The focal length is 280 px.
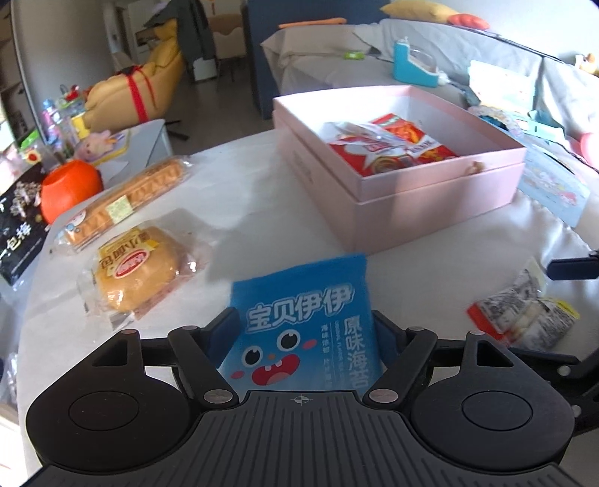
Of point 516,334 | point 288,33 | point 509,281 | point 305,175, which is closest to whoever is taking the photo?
point 516,334

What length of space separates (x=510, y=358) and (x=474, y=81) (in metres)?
1.062

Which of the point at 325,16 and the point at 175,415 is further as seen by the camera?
the point at 325,16

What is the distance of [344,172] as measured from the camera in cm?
17.2

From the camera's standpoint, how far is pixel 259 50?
1.454m

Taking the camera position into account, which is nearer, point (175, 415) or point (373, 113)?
point (175, 415)

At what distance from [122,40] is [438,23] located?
545.7 cm

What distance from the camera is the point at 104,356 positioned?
68 millimetres

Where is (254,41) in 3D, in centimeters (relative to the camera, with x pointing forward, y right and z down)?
(140.1, -29.7, -129.6)

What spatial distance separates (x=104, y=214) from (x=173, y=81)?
5.471ft

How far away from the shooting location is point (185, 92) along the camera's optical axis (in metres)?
2.840

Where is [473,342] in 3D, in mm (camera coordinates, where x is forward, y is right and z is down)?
(78, 58, 32)

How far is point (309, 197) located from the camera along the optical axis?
0.255 metres

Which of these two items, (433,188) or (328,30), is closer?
(433,188)

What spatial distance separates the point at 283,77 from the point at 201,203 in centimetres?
146.9

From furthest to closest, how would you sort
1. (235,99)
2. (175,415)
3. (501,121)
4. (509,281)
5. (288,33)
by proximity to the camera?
(235,99) > (288,33) > (501,121) > (509,281) > (175,415)

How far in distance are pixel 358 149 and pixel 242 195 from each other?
12.0cm

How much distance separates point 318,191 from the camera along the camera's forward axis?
227 millimetres

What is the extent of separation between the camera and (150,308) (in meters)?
0.180

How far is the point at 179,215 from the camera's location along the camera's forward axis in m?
0.252

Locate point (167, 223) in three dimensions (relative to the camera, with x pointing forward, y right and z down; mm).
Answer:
(245, -127, -23)

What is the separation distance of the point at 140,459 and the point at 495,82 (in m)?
1.161

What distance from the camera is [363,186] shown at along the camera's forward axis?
158 millimetres
